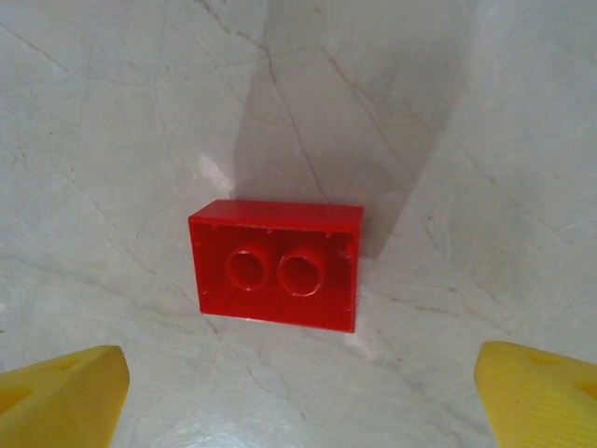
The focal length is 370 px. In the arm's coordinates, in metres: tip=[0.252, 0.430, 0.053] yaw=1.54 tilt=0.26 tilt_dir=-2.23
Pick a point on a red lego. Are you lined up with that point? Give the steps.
Red lego: at (275, 266)
Going straight down, the gripper lands at: (311, 327)
Gap right in the picture ≈ -0.012 m
Gap up in the picture ≈ 0.017 m
Picture right, in the arm's axes = (cos(yaw), sin(yaw)) = (cos(1.54), sin(1.54)) = (0.031, 1.000)
Picture up, in the arm's axes = (-sin(yaw), cos(yaw)) = (-1.000, 0.031)
Move = gap right × picture right + gap up × picture up = -0.012 × (0.031, 1.000) + 0.017 × (-1.000, 0.031) = (-0.017, -0.011) m
Goal = tip + move = (0.252, 0.430) + (-0.017, -0.011) = (0.235, 0.419) m
Distance to move = √((-0.017)² + (-0.011)²) = 0.02025 m
Lined up (within 0.02 m)? 0.02025 ≥ 0.02, so no
